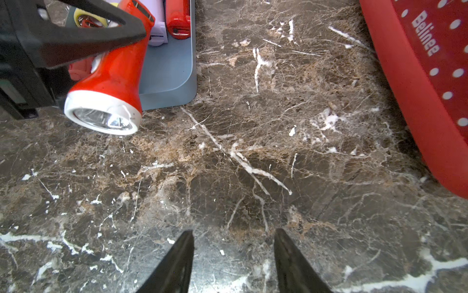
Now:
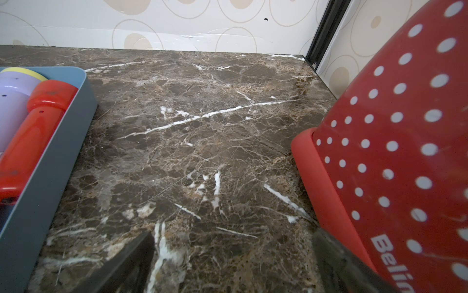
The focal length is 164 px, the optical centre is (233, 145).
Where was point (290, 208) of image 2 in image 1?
[348, 40]
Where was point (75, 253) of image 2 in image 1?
[213, 61]
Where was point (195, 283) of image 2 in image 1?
[280, 74]
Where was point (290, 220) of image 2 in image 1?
[347, 47]
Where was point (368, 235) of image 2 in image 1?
[410, 20]
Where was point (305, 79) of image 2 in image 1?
out of view
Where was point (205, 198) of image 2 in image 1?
[283, 36]
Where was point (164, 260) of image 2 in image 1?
[261, 65]
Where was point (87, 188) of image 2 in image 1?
[206, 32]
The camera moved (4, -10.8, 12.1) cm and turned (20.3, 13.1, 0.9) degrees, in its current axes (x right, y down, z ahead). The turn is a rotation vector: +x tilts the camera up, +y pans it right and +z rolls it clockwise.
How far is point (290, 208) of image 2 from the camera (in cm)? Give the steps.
Same point in image 1: (348, 40)
Lens distortion: small, but non-square pixels can throw off triangulation
Depth by eye ≈ 17.4 cm
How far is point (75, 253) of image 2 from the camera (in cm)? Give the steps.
Same point in image 1: (213, 61)
Lens distortion: small, but non-square pixels can throw off triangulation
Depth by eye ≈ 13.4 cm
